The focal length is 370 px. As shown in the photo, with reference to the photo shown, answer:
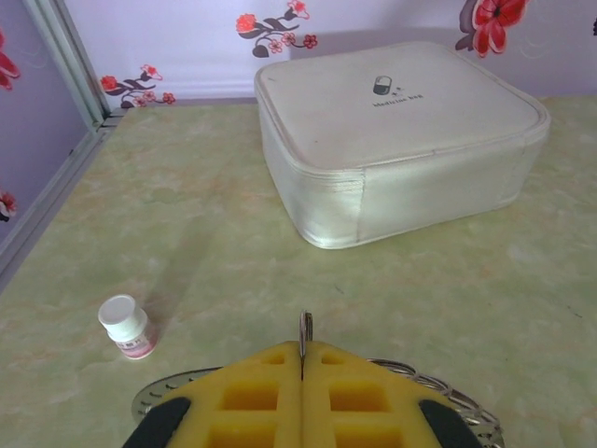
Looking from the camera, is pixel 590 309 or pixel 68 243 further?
pixel 68 243

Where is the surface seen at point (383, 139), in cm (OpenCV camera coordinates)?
(7.4, -7.3, 32.0)

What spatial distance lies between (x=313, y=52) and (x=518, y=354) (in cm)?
46.5

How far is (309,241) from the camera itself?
358 mm

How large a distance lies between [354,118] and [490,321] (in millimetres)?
212

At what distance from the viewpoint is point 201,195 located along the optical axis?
0.418m

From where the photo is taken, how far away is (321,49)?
0.539m

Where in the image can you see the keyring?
(304, 329)

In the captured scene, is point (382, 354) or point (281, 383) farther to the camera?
point (382, 354)

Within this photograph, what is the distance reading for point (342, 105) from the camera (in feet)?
1.183

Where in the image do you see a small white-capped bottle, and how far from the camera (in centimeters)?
(127, 326), 25.4 centimeters

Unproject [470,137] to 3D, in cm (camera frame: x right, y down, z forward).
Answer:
(15.1, -7.6, 32.1)

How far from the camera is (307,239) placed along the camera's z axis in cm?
35.7

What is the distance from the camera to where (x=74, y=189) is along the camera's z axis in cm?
43.6

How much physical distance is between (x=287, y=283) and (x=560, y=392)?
0.216m

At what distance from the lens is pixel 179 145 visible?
49.4cm

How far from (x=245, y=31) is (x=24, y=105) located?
1.023 feet

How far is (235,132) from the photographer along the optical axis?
0.511 metres

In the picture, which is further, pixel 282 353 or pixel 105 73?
pixel 105 73
